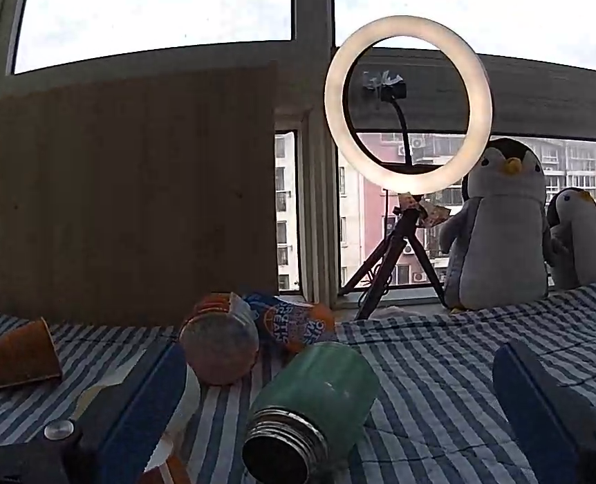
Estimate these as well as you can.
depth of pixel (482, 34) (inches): 26.7
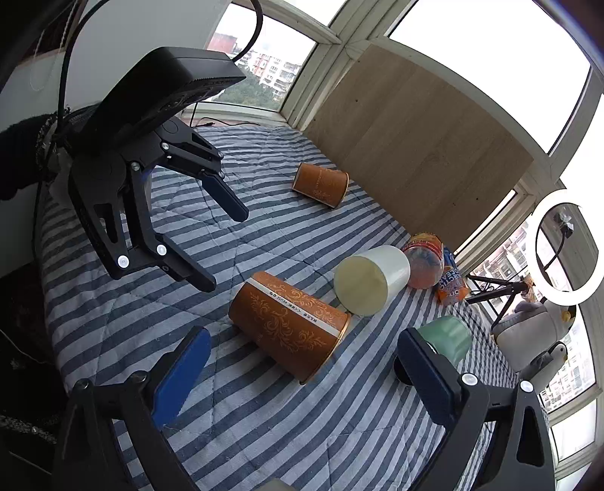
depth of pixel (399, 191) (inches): 20.5
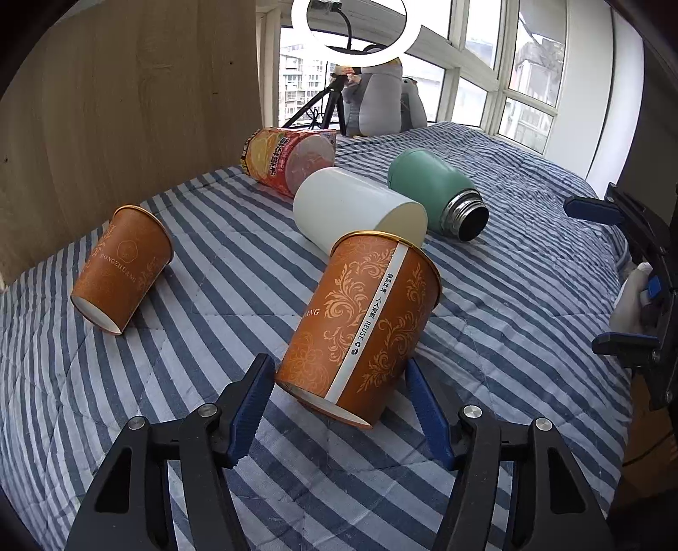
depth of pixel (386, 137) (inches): 21.2
